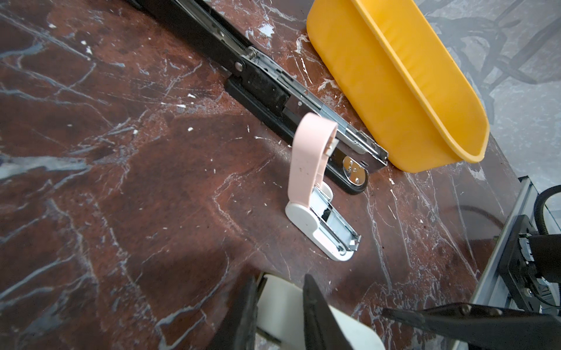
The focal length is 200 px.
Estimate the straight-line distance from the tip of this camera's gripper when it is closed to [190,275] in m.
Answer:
0.050

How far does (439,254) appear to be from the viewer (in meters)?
0.222

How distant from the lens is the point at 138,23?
14.2 cm

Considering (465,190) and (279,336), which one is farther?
(465,190)

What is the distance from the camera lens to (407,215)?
0.713 feet

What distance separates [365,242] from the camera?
175mm

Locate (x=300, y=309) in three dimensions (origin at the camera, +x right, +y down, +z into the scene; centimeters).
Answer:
(1.0, 6.1, 9.5)

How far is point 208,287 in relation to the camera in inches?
4.36

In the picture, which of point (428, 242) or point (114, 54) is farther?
point (428, 242)

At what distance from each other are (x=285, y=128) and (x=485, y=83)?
673 millimetres

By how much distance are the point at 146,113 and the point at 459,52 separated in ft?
2.533

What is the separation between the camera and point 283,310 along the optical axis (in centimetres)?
9.5

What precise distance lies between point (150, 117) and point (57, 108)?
0.135 ft

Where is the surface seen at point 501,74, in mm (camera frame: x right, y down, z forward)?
(558, -236, 494)

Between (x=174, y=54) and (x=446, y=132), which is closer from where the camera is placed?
(x=174, y=54)

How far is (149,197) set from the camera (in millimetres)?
111

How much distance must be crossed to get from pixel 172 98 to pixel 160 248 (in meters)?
0.092

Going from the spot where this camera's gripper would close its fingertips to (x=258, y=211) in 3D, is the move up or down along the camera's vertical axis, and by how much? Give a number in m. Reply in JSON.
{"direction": "up", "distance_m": 0.026}

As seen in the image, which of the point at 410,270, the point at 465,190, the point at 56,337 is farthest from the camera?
the point at 465,190

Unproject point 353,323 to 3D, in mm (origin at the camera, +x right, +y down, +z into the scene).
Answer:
(35, 66, 93)

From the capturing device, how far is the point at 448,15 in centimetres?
54.5

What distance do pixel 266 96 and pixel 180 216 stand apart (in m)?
0.101

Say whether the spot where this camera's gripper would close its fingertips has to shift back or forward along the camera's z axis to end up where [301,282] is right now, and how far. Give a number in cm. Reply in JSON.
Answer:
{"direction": "forward", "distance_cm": 4.2}

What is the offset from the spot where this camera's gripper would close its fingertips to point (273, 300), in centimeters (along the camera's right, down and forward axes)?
(-0.2, 0.8, 0.4)

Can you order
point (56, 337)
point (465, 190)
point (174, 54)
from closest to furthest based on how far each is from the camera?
point (56, 337) < point (174, 54) < point (465, 190)

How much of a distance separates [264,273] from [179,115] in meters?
0.114

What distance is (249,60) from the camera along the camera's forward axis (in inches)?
5.57
